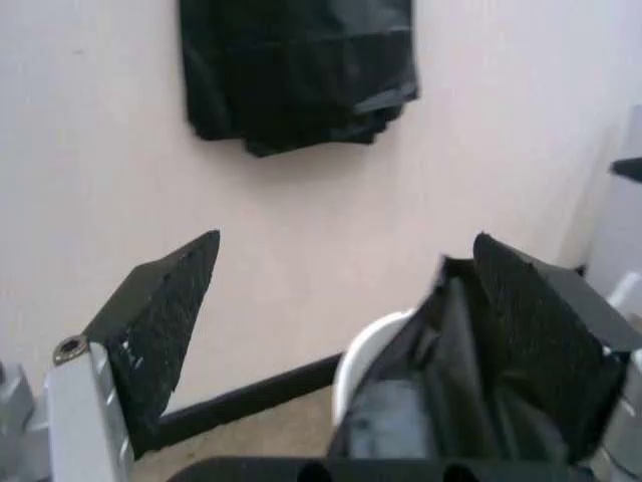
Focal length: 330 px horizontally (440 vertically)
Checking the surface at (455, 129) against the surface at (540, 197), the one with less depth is the surface at (455, 129).
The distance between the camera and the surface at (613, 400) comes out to 7 cm.
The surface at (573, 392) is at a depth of 8 cm.
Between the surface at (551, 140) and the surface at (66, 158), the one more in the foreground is the surface at (66, 158).
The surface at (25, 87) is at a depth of 38 cm.
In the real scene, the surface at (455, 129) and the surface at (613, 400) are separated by 65 cm, point to point.
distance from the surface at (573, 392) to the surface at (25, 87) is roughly 53 cm
